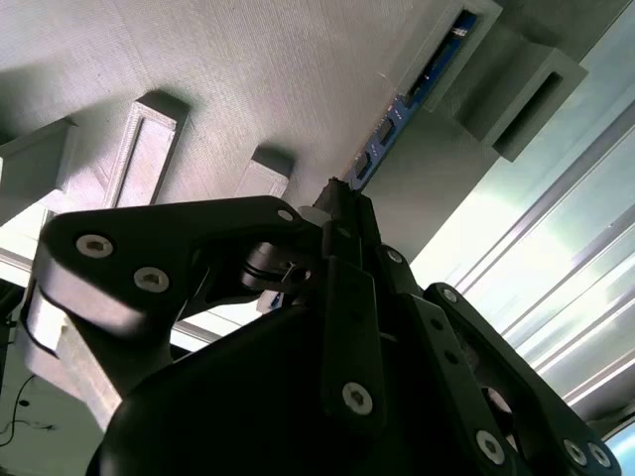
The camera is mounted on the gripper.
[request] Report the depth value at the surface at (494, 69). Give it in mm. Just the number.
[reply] 144
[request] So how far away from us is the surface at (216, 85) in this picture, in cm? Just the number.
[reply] 14.9
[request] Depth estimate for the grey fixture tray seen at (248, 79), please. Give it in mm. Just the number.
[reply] 148
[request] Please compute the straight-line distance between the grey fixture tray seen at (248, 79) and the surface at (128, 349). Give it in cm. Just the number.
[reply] 11.1
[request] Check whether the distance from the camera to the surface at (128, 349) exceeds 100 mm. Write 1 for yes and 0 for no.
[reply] 0
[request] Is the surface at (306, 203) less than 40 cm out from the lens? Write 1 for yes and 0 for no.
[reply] 1
